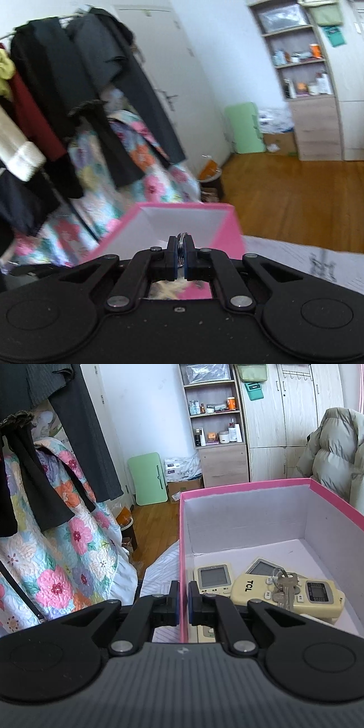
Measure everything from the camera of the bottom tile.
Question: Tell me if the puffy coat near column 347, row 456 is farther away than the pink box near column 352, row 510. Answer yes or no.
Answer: Yes.

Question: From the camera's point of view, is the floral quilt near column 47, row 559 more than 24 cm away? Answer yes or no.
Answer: Yes.

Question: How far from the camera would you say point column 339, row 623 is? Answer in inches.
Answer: 7.1 in.

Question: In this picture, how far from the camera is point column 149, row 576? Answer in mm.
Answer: 313 mm.

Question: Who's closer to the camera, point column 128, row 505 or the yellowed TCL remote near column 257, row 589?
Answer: The yellowed TCL remote near column 257, row 589.

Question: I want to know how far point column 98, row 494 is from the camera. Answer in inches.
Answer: 32.9 in.

